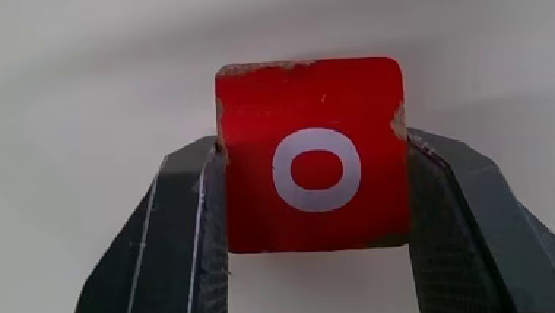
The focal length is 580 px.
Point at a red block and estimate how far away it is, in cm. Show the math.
Position in the image: (313, 130)
Edges: (307, 61), (319, 251)
Span in pixels = √((319 − 307)² + (251 − 61)²) = 190 px
True span ≈ 3.2 cm
Depth = focal length × true span ÷ span in pixels = 580 × 3.2 ÷ 190 = 9.8 cm
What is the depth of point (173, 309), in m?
0.060
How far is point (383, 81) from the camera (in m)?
0.097
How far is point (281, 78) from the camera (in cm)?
9.8
